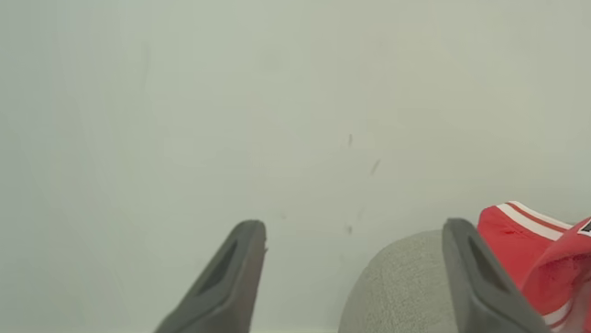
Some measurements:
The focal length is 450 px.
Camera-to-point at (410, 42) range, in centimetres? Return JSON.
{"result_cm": 50.6}
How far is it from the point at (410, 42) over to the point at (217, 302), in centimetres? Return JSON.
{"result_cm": 47.6}
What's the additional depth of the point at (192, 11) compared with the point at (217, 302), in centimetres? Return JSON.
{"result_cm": 43.3}
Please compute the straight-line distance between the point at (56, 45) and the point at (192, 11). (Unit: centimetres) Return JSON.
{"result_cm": 15.5}
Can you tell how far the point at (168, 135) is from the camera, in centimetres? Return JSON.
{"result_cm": 56.5}
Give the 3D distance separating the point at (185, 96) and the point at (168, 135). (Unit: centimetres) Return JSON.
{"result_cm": 5.3}
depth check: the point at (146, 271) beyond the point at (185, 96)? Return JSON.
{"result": true}
